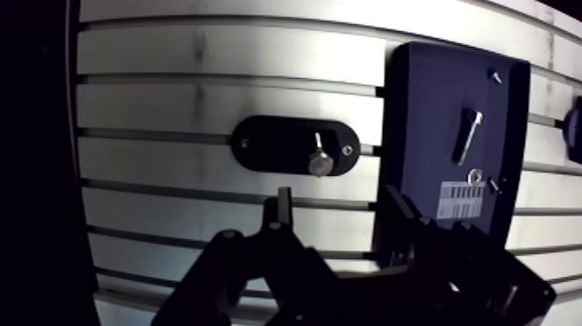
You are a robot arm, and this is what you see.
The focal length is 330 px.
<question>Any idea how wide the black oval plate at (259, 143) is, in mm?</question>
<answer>about 45 mm</answer>
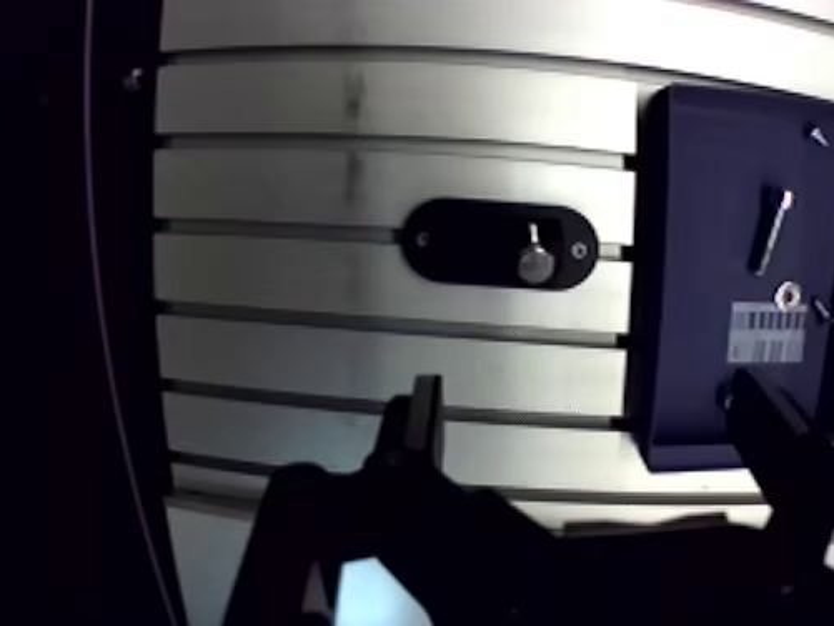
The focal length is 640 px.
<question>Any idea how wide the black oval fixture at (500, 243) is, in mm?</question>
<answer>about 44 mm</answer>
